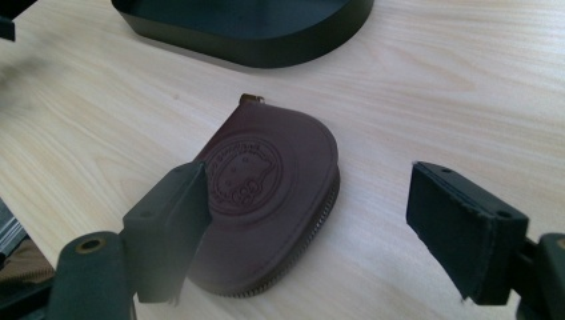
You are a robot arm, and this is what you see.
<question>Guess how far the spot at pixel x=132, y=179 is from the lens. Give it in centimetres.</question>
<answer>21.7 centimetres</answer>
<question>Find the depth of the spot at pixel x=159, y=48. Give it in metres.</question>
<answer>0.293 metres</answer>
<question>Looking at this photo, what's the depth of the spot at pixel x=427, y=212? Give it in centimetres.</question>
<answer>8.8 centimetres</answer>
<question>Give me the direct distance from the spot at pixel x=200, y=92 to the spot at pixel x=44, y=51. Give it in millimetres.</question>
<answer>263 millimetres</answer>
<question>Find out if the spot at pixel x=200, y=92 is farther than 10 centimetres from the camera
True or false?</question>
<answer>true</answer>
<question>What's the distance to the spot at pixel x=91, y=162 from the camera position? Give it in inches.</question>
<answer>9.3 inches</answer>
